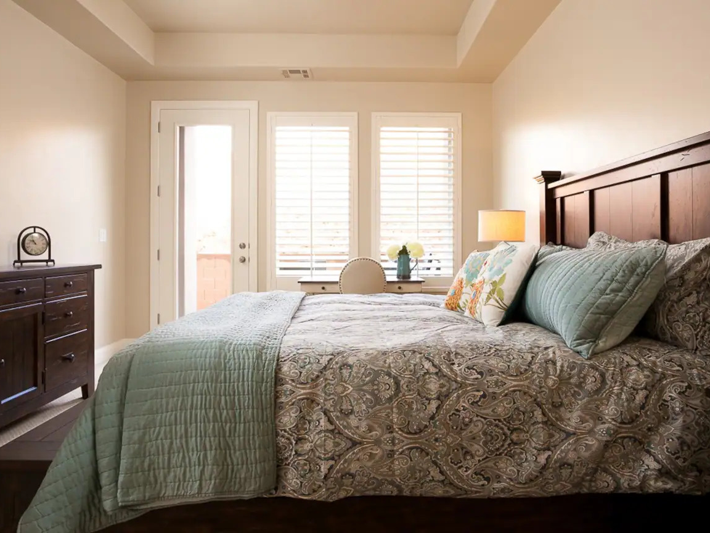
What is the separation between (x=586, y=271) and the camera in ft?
5.51

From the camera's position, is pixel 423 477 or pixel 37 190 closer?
pixel 423 477

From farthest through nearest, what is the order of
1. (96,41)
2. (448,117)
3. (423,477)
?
(448,117) → (96,41) → (423,477)

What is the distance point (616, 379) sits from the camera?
4.64ft

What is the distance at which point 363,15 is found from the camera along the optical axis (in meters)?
4.01

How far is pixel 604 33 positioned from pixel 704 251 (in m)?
1.62

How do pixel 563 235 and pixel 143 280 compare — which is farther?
pixel 143 280

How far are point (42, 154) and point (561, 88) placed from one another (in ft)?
11.9

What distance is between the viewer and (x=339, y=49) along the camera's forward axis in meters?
4.36

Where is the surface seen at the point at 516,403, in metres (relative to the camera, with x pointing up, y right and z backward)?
(-0.40, 0.47, -1.41)

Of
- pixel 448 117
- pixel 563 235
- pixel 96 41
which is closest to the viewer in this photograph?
pixel 563 235

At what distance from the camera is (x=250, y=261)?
4756 mm

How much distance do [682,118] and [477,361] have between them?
55.9 inches

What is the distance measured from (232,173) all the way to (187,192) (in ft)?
1.77

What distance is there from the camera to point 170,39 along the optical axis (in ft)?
14.5

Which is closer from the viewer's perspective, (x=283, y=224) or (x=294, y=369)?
(x=294, y=369)

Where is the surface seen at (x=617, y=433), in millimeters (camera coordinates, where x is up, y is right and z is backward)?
(-484, 761, -1381)

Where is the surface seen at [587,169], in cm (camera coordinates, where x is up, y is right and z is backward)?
(56, 135, -277)

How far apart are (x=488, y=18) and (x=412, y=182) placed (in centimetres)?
169

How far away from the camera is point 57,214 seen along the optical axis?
12.4 ft

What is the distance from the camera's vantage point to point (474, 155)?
4.78 metres

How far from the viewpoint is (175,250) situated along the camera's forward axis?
4.77 meters

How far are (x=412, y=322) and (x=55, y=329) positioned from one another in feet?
7.57
